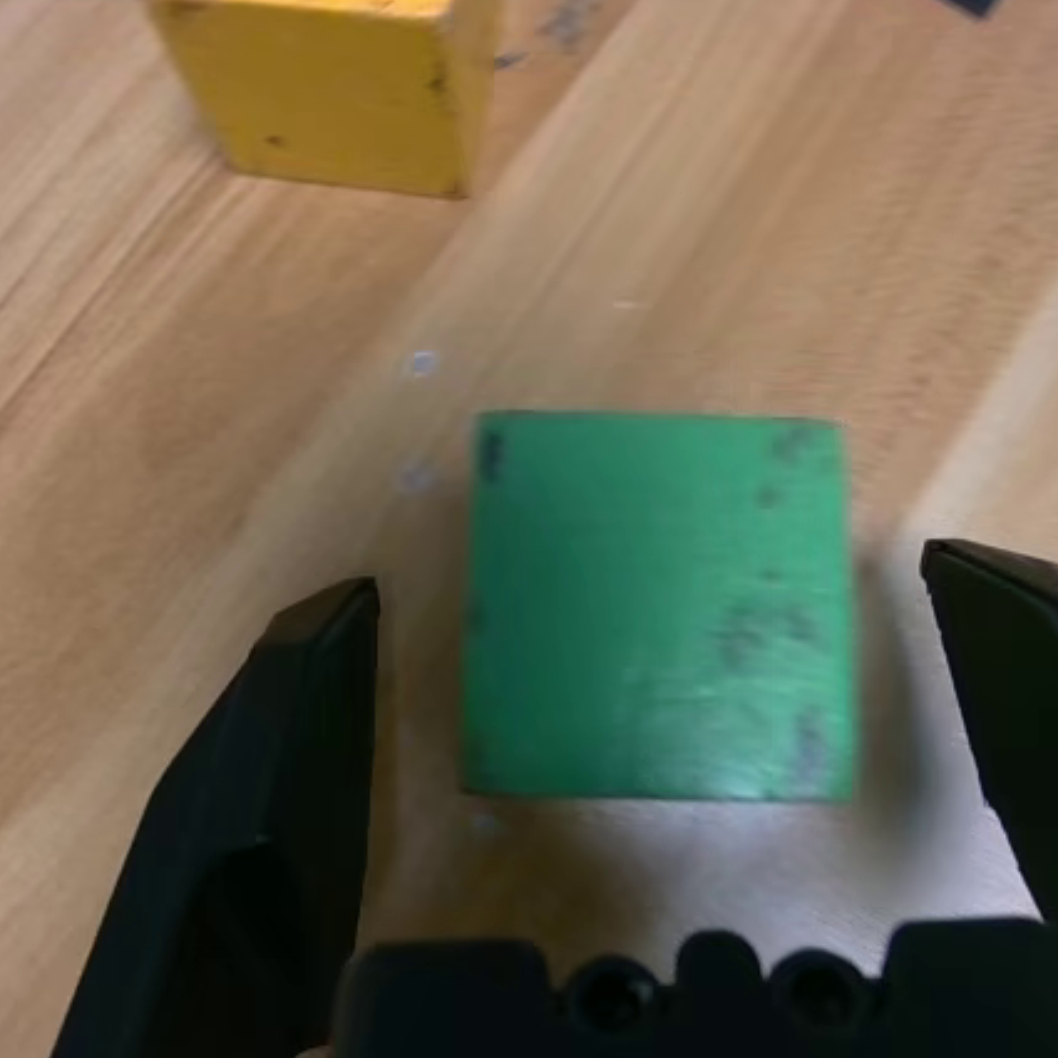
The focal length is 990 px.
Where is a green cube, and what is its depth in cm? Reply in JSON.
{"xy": [661, 604], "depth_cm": 10.8}
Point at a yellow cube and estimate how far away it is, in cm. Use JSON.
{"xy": [331, 55], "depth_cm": 12.4}
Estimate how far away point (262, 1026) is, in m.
0.082
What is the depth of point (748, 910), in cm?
13.2
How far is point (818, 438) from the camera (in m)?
0.111
